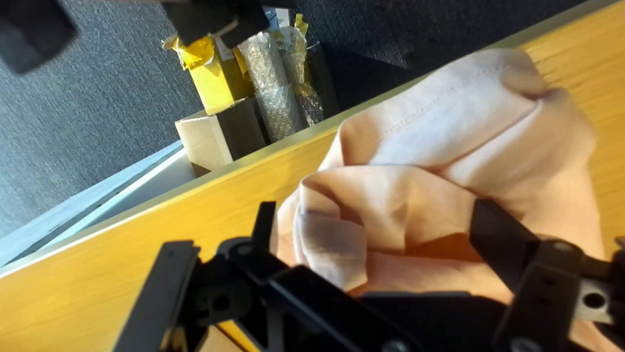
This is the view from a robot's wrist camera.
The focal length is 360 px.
(1) In this picture, how far from the camera is the spot at pixel (x=290, y=298)?
Solution: Around 8.6 centimeters.
(2) In this picture, how far from the camera is the T-shirt located at (x=488, y=146)?
Solution: Around 13.9 centimeters.
(3) In this picture, how far from the camera is the spot at pixel (x=559, y=306)?
Solution: Around 8.3 centimeters.
